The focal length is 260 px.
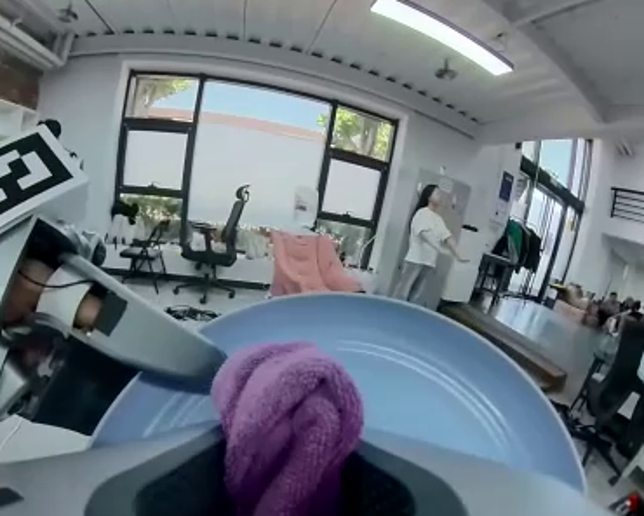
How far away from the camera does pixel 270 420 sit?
0.213 ft

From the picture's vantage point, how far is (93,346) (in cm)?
8.7

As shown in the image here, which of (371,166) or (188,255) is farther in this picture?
(371,166)

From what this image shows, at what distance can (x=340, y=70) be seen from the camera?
2.951m

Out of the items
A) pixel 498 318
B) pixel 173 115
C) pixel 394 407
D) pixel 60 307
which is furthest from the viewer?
pixel 498 318

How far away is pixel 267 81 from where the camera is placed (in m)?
2.968

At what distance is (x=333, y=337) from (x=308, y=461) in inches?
4.04

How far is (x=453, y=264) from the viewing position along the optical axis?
3.370 metres

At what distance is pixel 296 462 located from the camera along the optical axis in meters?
0.064

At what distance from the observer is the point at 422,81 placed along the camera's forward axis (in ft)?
9.697

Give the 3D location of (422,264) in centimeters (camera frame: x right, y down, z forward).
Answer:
(115.5, 5.4, 301.3)

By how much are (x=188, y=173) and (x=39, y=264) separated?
3.417 metres

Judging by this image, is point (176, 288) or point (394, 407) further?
point (176, 288)

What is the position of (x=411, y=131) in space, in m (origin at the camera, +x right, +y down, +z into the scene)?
(1.190, -1.661, 3.344)

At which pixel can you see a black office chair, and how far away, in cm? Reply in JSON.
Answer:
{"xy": [232, 232], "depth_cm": 265.9}

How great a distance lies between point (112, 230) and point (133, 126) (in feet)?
4.437

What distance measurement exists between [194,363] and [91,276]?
0.068 metres

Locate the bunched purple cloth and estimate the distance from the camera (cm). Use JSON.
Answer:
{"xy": [286, 412], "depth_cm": 6.8}

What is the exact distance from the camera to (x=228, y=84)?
2.931 meters
